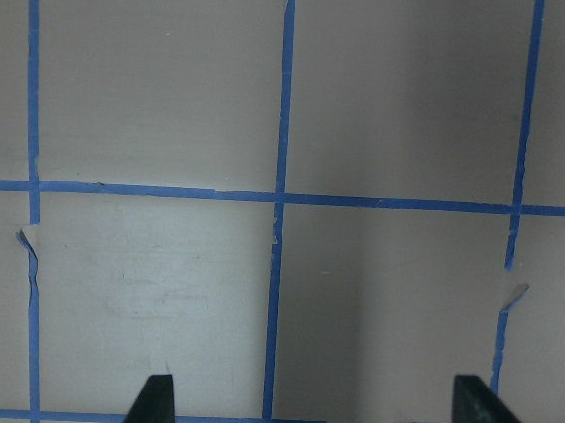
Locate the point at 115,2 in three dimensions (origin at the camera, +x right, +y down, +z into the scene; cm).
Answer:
(-15.8, -19.7, 43.0)

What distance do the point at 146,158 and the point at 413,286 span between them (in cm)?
29.9

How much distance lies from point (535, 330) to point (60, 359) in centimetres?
49.7

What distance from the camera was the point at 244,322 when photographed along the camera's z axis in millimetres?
468

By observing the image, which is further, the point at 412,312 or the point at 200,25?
the point at 412,312

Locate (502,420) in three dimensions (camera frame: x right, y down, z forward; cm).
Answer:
(5.6, 5.3, 11.6)

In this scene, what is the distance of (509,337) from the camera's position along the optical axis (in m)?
0.484

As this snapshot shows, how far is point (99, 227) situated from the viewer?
451mm

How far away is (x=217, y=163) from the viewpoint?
449mm

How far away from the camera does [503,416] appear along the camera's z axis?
11.7cm

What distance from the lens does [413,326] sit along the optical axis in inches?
18.80

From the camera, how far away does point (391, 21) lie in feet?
1.460

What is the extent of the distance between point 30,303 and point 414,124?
0.425 metres

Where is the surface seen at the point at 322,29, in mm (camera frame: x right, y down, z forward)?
(38, -176, 442)

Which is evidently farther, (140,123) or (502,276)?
(502,276)

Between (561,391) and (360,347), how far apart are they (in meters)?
0.228

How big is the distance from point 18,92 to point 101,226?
0.149m

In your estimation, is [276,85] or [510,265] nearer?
[276,85]

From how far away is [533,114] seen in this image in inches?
18.16

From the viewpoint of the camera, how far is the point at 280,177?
454 millimetres
